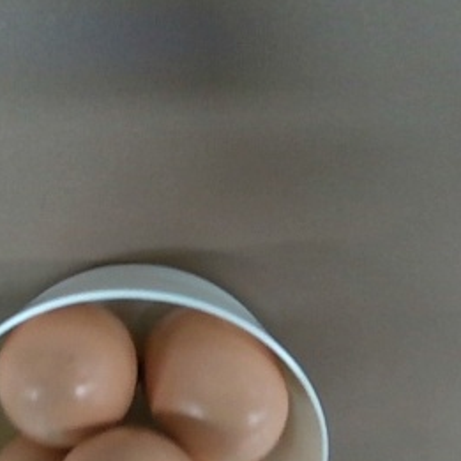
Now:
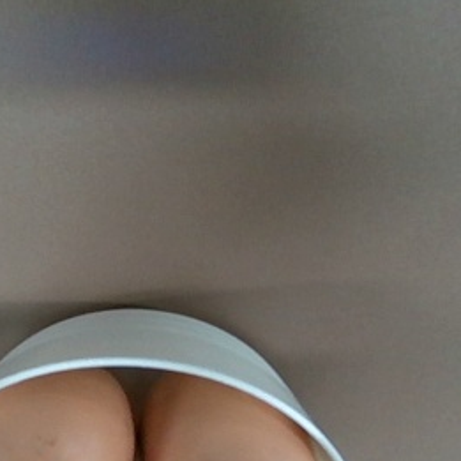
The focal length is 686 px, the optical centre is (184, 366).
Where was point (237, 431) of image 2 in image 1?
[221, 357]
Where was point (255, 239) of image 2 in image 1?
[237, 205]
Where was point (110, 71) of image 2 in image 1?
[117, 65]
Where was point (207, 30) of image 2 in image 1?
[196, 32]
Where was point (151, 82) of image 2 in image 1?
[150, 73]
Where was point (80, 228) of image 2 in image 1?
[92, 196]
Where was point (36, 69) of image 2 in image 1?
[57, 63]
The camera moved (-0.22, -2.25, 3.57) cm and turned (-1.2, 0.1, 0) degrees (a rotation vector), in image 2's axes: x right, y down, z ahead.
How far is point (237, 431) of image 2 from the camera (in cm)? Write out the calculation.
Match in image 1: (221, 357)
Lens distortion: small
Corrected for the turn = (221, 357) rotated by (1.2, -0.1, 0) degrees = (220, 343)
Disparity in y = 343 - 431 = -88 px
Pixels from centre = 343 - 366 = -23 px
Depth = (focal length · move down - pixels from centre · move ahead) / disparity = (686 · (-2.25) - (-23) · 3.57) / (-88) = (-1543.5 - (-82.11)) / (-88) = -1461.39 / (-88) = 16.6 cm
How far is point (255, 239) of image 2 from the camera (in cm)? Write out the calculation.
Match in image 1: (237, 205)
Lens distortion: small
Corrected for the turn = (237, 205) rotated by (1.2, -0.1, 0) degrees = (236, 190)
Disparity in y = 190 - 239 = -49 px
Pixels from centre = 190 - 366 = -176 px
Depth = (focal length · move down - pixels from centre · move ahead) / disparity = (686 · (-2.25) - (-176) · 3.57) / (-49) = (-1543.5 - (-628.32)) / (-49) = -915.18 / (-49) = 18.7 cm
